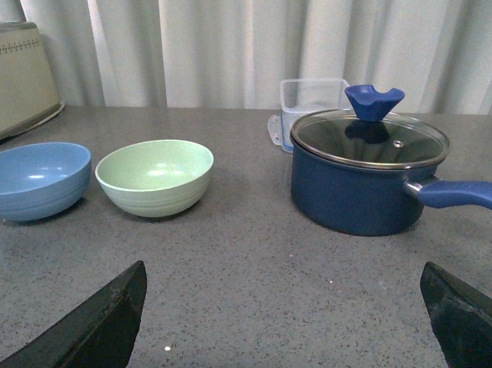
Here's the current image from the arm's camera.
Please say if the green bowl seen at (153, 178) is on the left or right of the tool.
left

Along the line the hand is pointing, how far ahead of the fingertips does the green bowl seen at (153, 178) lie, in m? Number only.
0.320

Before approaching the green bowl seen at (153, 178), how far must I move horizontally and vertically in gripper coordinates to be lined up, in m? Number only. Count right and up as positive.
[-0.138, -0.135]

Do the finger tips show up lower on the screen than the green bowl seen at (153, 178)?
yes

